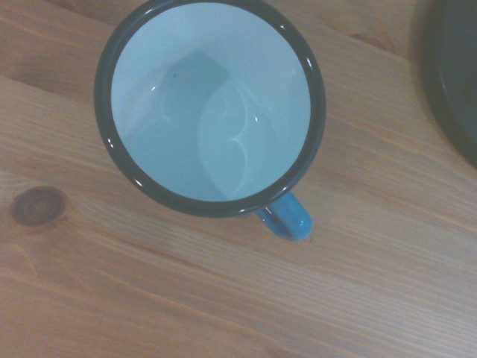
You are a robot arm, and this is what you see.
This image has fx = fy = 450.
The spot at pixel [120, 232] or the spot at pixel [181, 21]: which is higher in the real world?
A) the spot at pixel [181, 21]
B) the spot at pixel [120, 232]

A

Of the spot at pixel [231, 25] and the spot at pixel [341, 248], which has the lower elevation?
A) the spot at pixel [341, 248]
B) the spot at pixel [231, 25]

A

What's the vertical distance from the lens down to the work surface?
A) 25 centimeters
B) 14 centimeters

A

